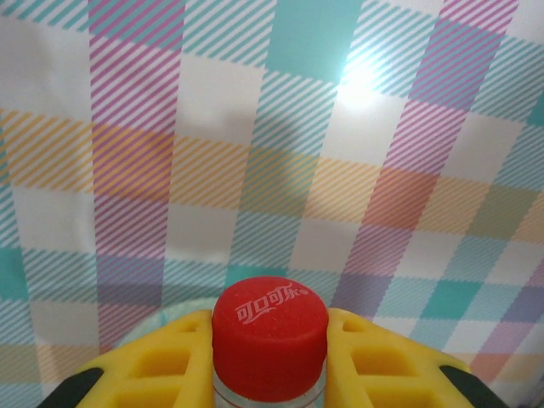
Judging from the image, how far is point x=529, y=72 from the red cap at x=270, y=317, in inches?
19.3 in
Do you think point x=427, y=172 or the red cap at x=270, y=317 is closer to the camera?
The red cap at x=270, y=317
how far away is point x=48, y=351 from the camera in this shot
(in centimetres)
50.1 cm
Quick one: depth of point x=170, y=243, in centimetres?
44.3 cm
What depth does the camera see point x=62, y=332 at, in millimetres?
488 mm
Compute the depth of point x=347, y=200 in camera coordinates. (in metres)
0.451 m
